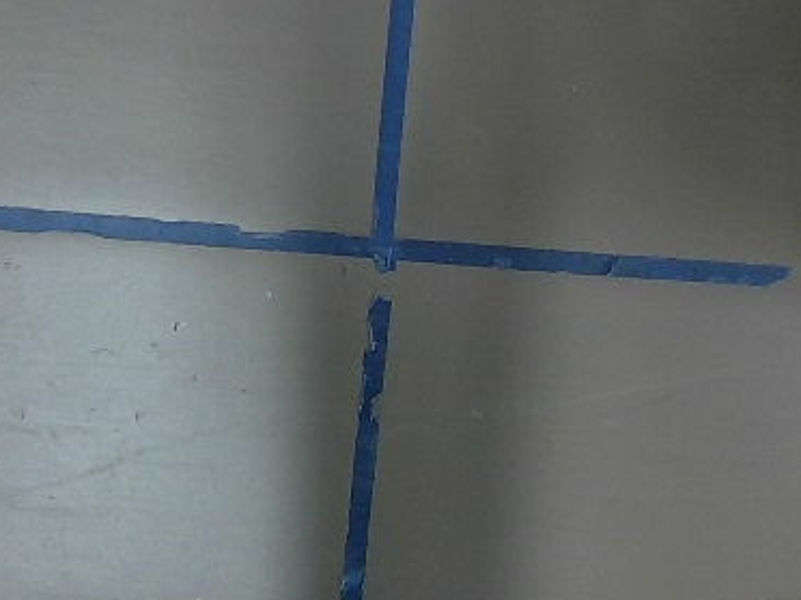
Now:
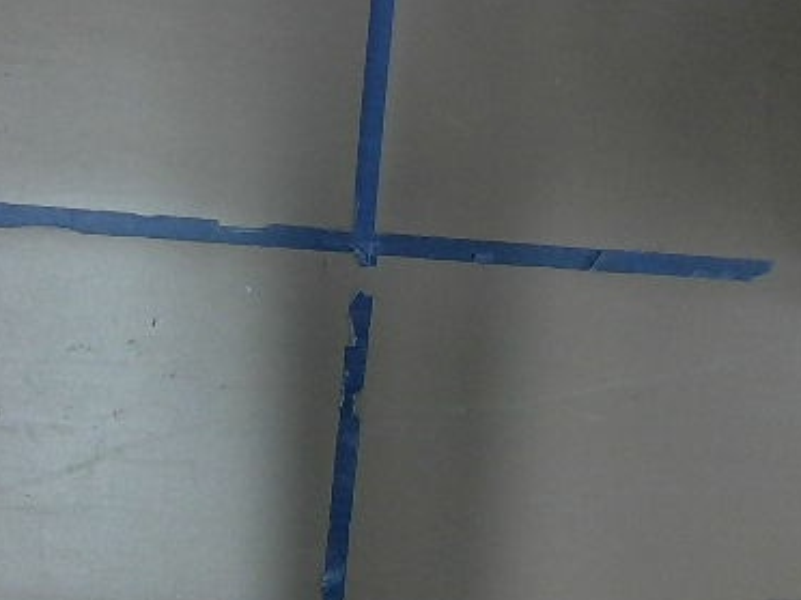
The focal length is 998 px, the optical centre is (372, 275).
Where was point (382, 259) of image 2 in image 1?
[400, 264]
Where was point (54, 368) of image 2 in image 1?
[78, 371]
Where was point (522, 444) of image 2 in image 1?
[539, 448]
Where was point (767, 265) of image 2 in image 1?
[785, 271]
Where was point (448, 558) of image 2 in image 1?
[466, 561]
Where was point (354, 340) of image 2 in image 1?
[373, 345]
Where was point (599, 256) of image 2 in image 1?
[617, 262]
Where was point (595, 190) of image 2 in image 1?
[612, 195]
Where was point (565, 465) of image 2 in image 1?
[582, 469]
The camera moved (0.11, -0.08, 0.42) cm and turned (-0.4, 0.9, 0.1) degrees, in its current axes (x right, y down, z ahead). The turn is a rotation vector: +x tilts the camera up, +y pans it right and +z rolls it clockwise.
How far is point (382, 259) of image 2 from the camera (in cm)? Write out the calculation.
In image 1: (400, 264)
Lens distortion: small
Without the rotation = (400, 264) rotated by (0.4, -0.9, -0.1) degrees = (384, 257)
Shift in x = 384 - 382 = 2 px, too small to triangulate
Estimated depth ~ 43.3 cm
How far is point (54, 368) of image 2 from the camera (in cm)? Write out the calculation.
In image 1: (78, 371)
Lens distortion: small
Without the rotation = (78, 371) rotated by (0.4, -0.9, -0.1) degrees = (61, 365)
Shift in x = 61 - 54 = 7 px, too small to triangulate
Estimated depth ~ 42.9 cm
